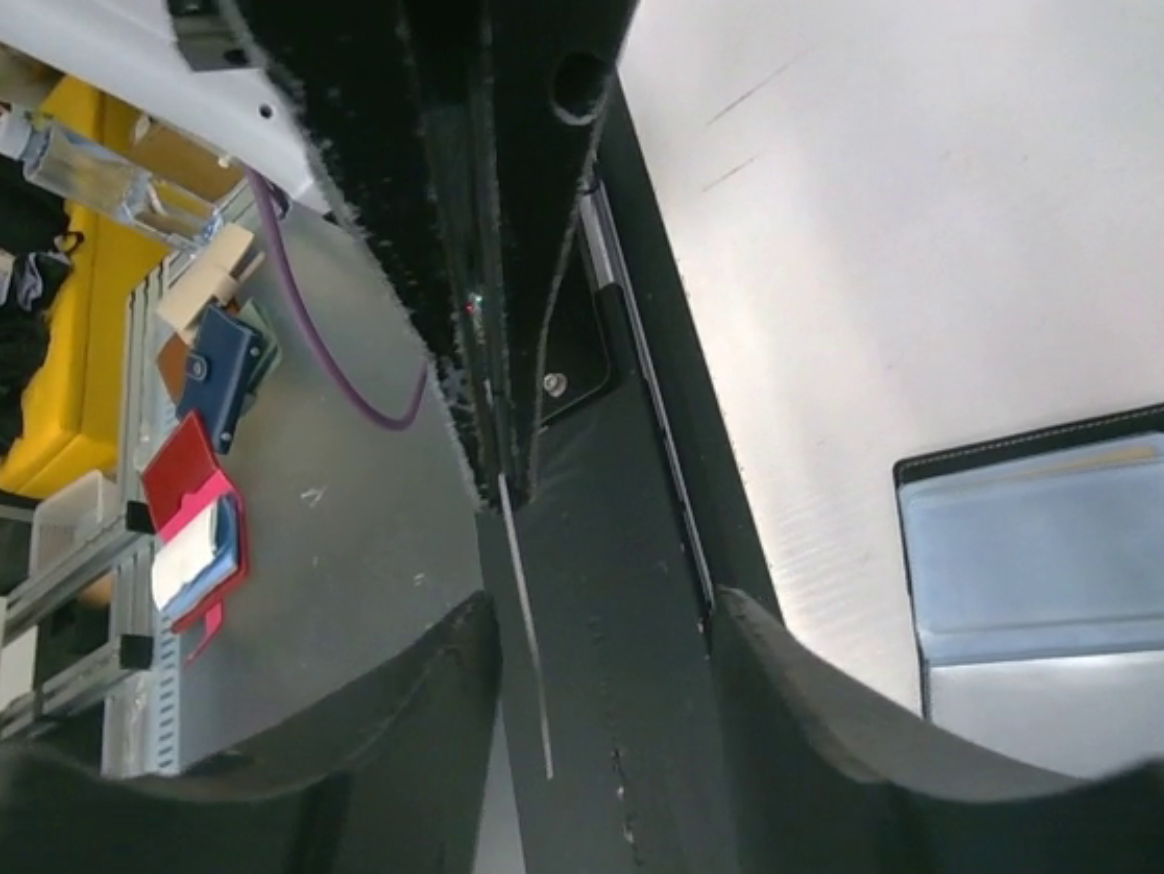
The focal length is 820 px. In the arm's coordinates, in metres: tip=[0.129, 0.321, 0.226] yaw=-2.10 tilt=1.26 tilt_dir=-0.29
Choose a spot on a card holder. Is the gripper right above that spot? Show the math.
Card holder: pixel (1058, 543)
Going straight down, the gripper lands at: (924, 686)
Offset right in the image ≈ 0.054 m
Offset up in the image ≈ 0.048 m
Image right, in the arm's axes = (cos(yaw), sin(yaw)) = (cos(-2.10), sin(-2.10)) = (-0.505, -0.863)
Image up, in the arm's axes = (-sin(yaw), cos(yaw)) = (0.863, -0.505)
Move = offset right · image right + offset up · image up = 0.054 · (-0.505, -0.863) + 0.048 · (0.863, -0.505) = (0.014, -0.071) m
Target = tip + move = (0.129, 0.321) + (0.014, -0.071) = (0.143, 0.250) m
Length of the move = √(0.014² + (-0.071)²) = 0.072 m
Lined up (within 0.02 m)? 0.072 ≥ 0.02, so no
